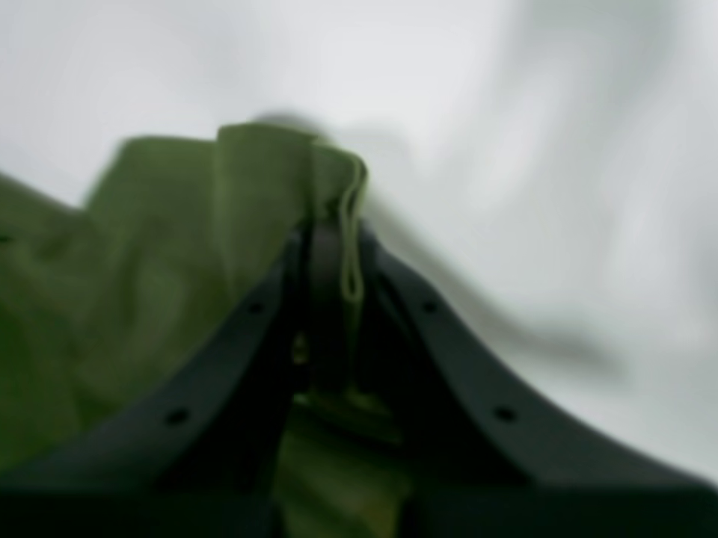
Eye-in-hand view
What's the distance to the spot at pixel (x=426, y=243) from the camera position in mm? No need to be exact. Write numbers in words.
one hundred twenty-nine millimetres

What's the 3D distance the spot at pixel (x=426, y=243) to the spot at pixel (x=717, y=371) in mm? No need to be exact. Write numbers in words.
eighty-four millimetres

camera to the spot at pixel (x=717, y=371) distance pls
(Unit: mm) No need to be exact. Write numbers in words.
one hundred eleven millimetres

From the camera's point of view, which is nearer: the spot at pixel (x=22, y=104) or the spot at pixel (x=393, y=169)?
the spot at pixel (x=393, y=169)

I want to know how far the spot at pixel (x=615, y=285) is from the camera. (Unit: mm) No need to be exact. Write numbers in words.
one hundred eighteen millimetres

